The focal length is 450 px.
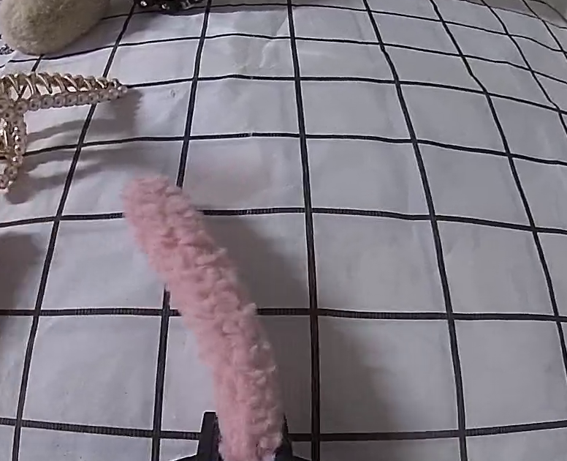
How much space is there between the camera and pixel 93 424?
116 millimetres

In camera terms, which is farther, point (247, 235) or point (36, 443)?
point (247, 235)

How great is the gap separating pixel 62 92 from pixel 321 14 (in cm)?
15.1

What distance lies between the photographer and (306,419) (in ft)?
0.397

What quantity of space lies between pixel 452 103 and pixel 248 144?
4.03 inches

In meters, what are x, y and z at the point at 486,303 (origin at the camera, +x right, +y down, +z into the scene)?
(0.071, 0.022, 0.145)

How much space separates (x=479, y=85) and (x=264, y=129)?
12.0 centimetres

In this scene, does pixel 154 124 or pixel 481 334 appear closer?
pixel 481 334

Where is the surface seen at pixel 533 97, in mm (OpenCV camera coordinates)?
(137, -80, 215)

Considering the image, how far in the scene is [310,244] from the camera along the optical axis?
15.4cm

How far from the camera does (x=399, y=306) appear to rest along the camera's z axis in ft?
0.467

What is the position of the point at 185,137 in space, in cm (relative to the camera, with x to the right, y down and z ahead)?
(-3.9, -3.9, 18.1)

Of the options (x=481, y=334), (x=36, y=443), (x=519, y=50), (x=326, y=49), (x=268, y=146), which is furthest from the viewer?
(x=519, y=50)

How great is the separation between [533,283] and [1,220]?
208mm

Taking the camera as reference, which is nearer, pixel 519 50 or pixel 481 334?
pixel 481 334

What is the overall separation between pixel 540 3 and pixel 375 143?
0.267m

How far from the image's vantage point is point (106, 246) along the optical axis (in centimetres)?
15.1

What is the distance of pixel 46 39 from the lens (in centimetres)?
20.9

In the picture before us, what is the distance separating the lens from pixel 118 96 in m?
0.193

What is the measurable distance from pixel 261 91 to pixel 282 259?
0.288ft

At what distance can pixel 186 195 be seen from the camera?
163 mm

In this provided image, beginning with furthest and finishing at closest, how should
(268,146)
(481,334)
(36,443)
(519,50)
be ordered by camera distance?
1. (519,50)
2. (268,146)
3. (481,334)
4. (36,443)

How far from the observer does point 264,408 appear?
10.3 centimetres
